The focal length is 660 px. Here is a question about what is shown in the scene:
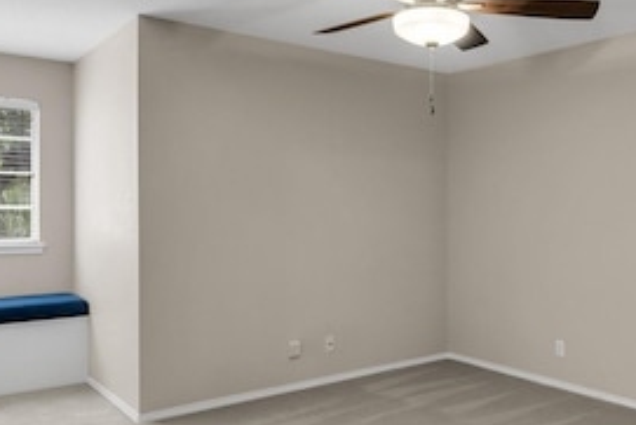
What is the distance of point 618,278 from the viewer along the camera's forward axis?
13.8 ft

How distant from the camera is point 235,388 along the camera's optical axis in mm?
4596

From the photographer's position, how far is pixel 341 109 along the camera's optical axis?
5.07 meters

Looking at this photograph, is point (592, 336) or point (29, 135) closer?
point (592, 336)

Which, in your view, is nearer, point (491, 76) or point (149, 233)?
point (149, 233)

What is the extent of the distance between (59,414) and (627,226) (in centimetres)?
386

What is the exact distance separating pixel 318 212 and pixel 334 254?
13.7 inches

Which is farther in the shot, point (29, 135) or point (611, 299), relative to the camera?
point (29, 135)

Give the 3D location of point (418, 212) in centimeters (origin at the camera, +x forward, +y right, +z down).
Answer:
(549, 87, 0)

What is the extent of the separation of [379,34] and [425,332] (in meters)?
2.50

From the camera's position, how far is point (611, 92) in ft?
13.9

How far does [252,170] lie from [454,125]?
1.90 m

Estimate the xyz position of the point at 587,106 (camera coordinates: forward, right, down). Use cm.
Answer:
(440, 189, -74)

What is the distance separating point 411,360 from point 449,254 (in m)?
0.95

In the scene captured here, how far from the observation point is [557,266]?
4.64 meters

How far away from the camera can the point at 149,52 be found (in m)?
4.28

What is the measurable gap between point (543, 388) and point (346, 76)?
274cm

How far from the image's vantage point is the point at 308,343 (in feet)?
16.1

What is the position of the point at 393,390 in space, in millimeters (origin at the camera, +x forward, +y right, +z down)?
(4695, 560, 1273)

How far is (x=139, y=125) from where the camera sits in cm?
427

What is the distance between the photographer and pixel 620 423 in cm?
379
